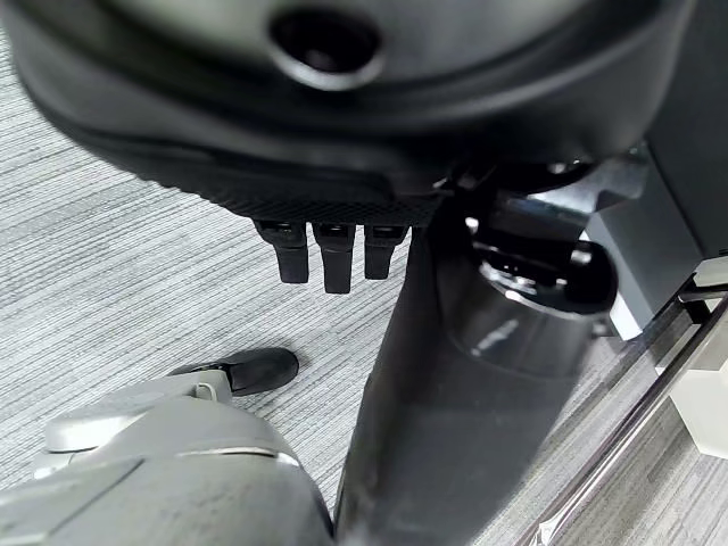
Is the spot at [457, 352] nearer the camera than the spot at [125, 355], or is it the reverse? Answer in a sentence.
Of the spot at [125, 355] and the spot at [457, 352], the one nearer the lens is the spot at [457, 352].

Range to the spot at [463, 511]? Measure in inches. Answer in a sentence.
The distance from the camera to the spot at [463, 511] is 3.8 in.

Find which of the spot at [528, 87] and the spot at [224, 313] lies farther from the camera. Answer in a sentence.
Between the spot at [528, 87] and the spot at [224, 313], the one lying at greater depth is the spot at [224, 313].

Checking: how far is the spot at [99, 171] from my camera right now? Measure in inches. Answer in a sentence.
The distance from the camera to the spot at [99, 171] is 21.2 in.

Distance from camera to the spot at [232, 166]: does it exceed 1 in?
yes

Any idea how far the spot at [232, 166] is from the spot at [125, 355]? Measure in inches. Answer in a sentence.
Measured in 3D, the distance from the spot at [232, 166] to the spot at [125, 355] is 23.8 in.

